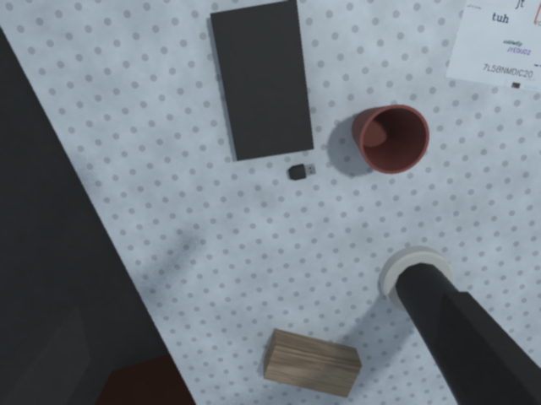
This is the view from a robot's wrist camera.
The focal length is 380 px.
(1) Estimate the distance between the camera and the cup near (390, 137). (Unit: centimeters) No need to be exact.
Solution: 43 cm
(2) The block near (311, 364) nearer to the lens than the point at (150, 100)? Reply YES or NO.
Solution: NO
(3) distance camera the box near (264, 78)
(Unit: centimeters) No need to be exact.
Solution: 40 cm
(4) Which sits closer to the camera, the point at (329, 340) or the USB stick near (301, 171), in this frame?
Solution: the USB stick near (301, 171)
